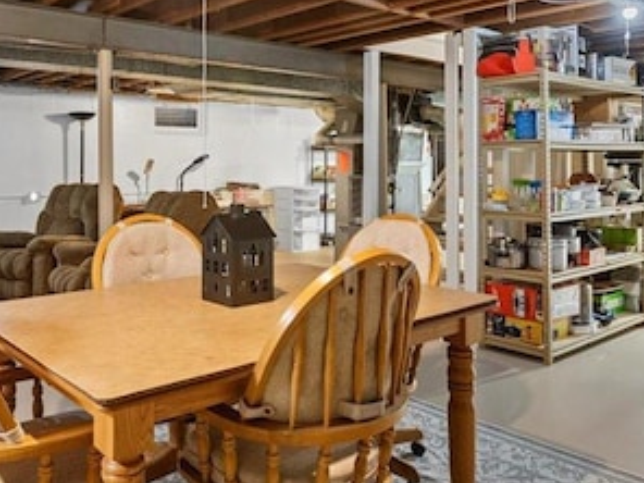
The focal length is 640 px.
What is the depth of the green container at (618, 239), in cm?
507.0
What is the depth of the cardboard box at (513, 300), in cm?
432.4
